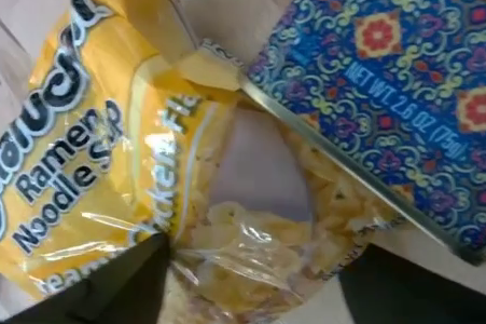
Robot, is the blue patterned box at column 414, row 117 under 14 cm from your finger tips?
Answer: yep
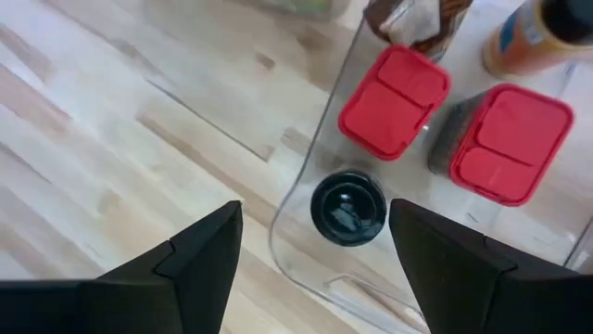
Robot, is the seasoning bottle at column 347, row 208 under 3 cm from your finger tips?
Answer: nope
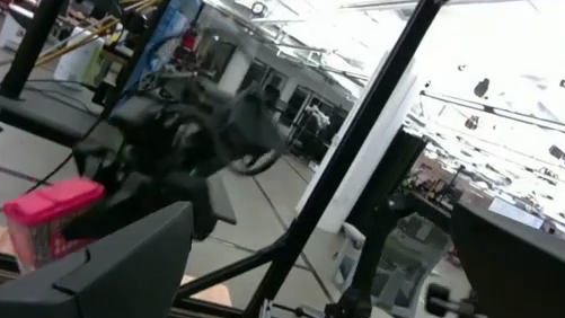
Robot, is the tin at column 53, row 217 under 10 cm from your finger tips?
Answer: nope
